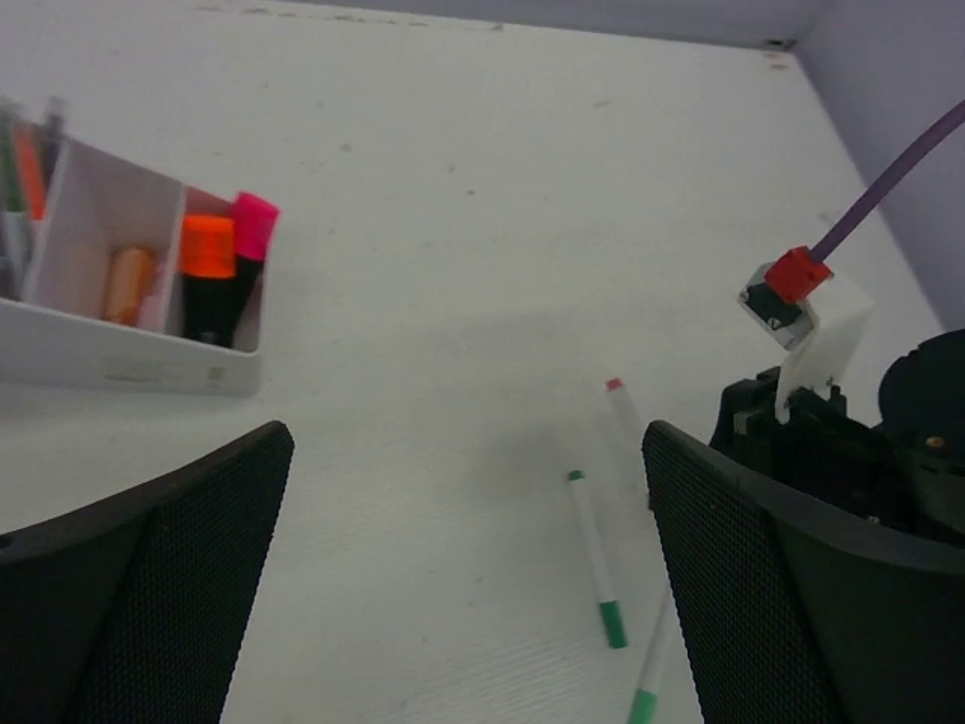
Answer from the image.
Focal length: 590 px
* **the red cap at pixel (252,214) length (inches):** 1.3
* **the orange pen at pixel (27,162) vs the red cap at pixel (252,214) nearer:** orange pen
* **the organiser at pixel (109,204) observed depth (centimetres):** 33.1
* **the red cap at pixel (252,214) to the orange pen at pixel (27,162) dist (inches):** 4.0
